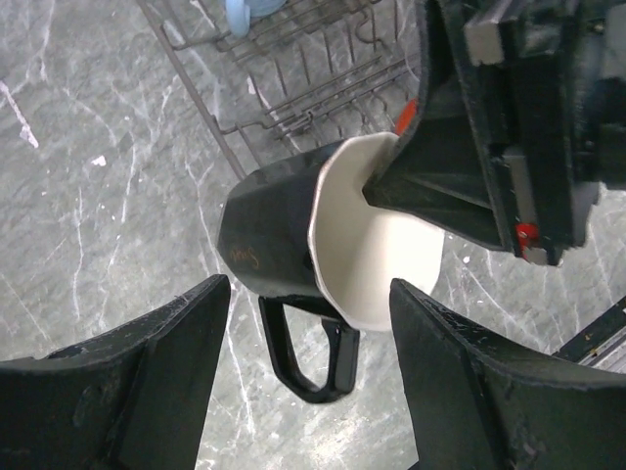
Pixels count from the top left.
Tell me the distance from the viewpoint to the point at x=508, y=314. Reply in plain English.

The photo places the point at x=508, y=314 at a depth of 16.0 in.

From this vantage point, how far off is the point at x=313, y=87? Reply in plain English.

The distance from the camera to the point at x=313, y=87 is 16.6 in.

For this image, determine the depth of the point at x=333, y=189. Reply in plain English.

The z-distance from the camera to the point at x=333, y=189 is 7.3 in.

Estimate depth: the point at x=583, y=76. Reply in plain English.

In camera coordinates, the point at x=583, y=76 has a depth of 3.6 in.

